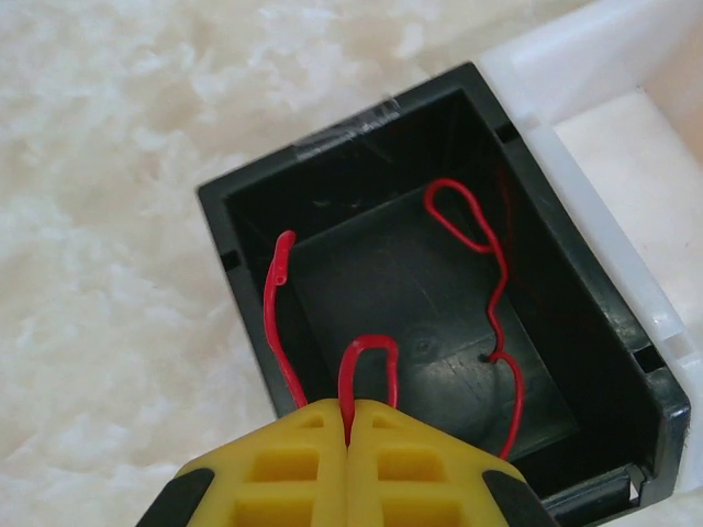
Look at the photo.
Is it more than 30 millimetres from the camera to the point at (461,450)? Answer yes or no. Answer: yes
From this vantage point, how far off is the point at (32,332), in millimeters? A rough figure will do. Spell it out. Answer: two hundred fifty millimetres
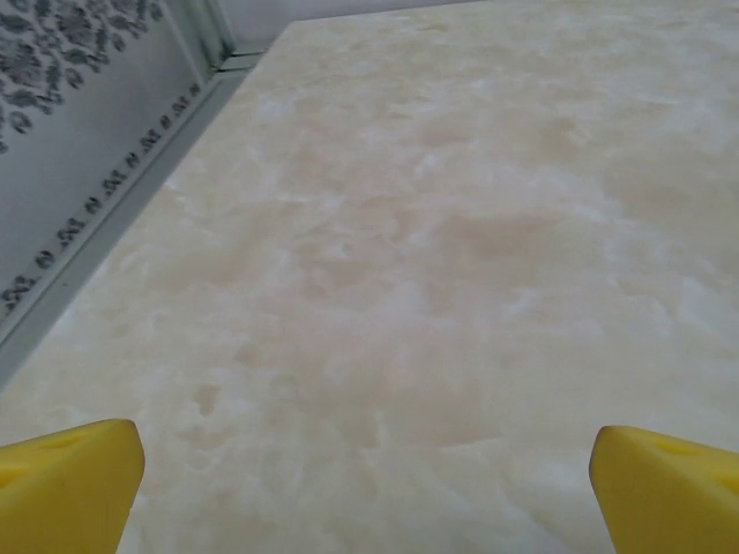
Is it more than 300 millimetres from the camera to the point at (297,62)? Answer yes or no. Answer: yes
From this vantage point, how far off is the point at (310,42), in millimeters? A rough figure will do. Spell it out. Answer: three hundred ninety-five millimetres
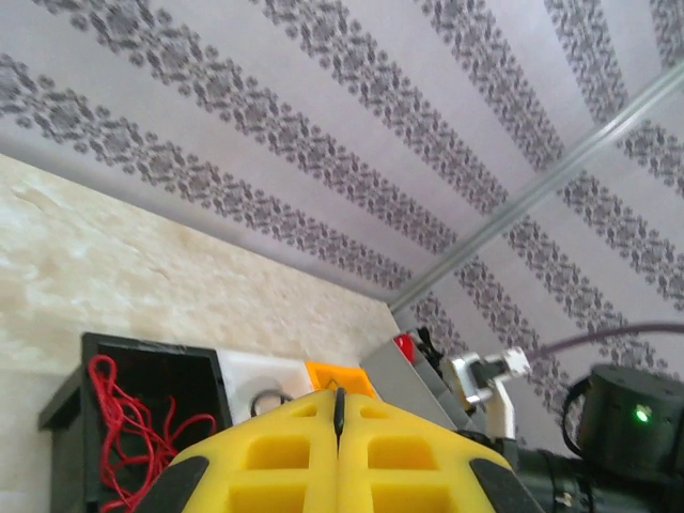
Is it more than 600 millimetres from the camera to the point at (652,424)? Answer yes or no. Answer: no
From this vantage point, how far off is the point at (424,337), in millimeters? A rough figure will do. Spell it out. Answer: seven hundred ninety-eight millimetres
